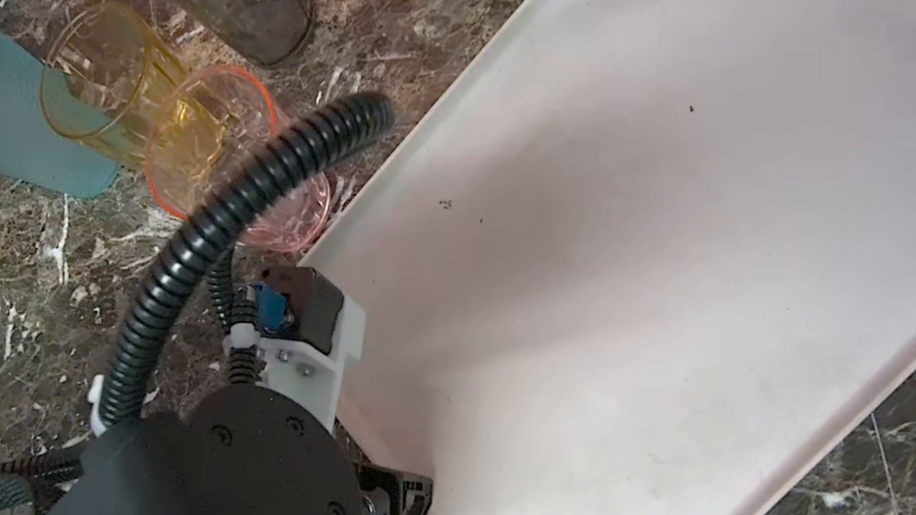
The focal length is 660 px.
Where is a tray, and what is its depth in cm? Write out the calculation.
Position in the image: (795, 112)
Opposite edges: (518, 11), (887, 393)
Size in pixels = sqrt((887 - 518)**2 + (393 - 11)**2) = 531 px
Actual size ~ 27.6 cm
Depth = focal length * actual size / size in pixels = 660 * 27.6 / 531 = 34.3 cm
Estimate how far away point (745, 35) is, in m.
0.357
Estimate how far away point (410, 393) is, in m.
0.390
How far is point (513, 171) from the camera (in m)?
0.392
